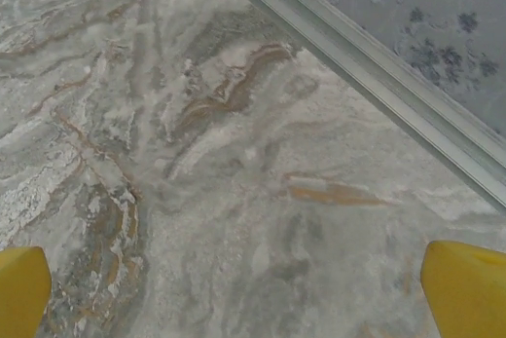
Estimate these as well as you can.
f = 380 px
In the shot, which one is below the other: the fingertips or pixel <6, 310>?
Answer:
Pixel <6, 310> appears below the fingertips in the shot.
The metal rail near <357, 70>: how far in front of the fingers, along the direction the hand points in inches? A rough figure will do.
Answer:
That'd be 6 in.
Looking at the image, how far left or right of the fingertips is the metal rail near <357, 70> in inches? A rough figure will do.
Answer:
Probably 3 in right.
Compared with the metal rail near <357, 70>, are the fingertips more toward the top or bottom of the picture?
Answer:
The fingertips are nearer the bottom of the picture than the metal rail near <357, 70>.
